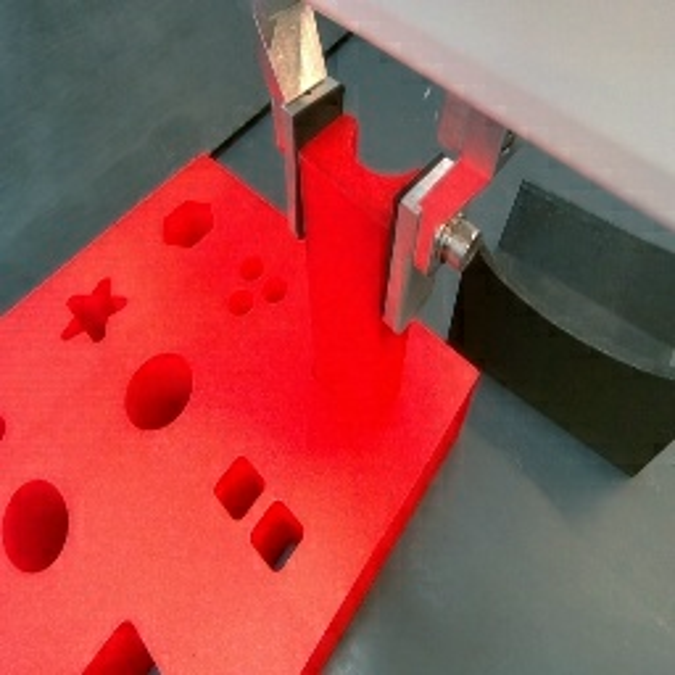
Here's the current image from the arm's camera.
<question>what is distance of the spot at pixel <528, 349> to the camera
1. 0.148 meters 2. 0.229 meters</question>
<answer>2</answer>
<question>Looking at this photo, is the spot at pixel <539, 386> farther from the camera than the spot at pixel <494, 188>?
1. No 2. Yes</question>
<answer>1</answer>
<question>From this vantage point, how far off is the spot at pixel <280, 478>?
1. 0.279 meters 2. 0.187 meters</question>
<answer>2</answer>
